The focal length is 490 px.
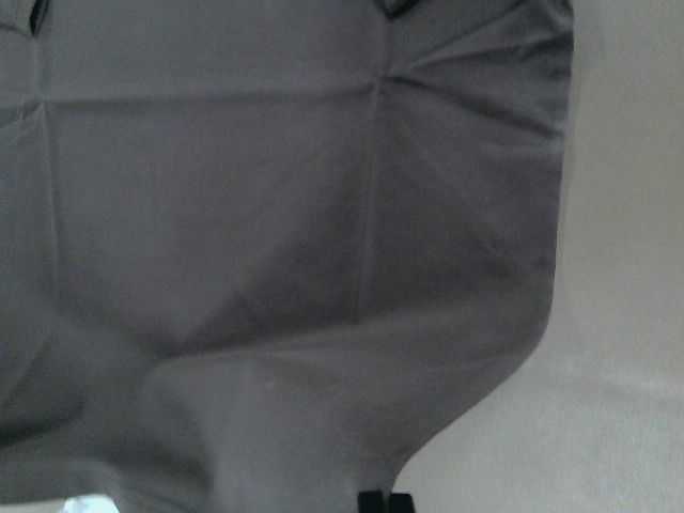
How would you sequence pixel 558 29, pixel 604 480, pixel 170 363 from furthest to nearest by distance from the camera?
pixel 170 363
pixel 604 480
pixel 558 29

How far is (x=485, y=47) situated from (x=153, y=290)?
290 mm

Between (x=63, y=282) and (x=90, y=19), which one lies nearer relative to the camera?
(x=90, y=19)

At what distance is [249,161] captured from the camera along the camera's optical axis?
1.108 ft

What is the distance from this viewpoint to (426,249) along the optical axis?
30.7 cm

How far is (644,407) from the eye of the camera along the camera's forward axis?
278 millimetres

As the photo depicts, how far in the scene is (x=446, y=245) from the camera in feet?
0.99

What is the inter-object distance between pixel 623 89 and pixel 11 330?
1.670 ft

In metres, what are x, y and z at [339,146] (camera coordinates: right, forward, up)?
(-0.003, 0.314, 0.069)

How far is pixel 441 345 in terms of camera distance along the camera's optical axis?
0.31 meters

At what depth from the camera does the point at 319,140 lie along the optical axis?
1.043ft

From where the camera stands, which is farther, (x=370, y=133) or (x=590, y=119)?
(x=370, y=133)

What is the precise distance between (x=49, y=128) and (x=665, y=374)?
1.522ft

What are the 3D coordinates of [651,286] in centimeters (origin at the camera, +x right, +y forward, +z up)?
(16.7, 26.8, -1.7)

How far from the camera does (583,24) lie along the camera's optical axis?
25.8 cm

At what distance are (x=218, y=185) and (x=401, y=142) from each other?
0.440ft

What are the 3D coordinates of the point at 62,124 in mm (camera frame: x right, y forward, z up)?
(-222, 390, 103)

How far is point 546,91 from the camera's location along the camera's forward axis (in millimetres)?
269

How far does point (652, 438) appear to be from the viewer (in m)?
0.28

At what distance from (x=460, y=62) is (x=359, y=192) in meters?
0.10

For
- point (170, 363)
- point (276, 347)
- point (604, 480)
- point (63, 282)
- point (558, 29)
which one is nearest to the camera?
point (558, 29)

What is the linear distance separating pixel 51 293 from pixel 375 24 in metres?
0.35

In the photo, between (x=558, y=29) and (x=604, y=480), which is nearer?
(x=558, y=29)
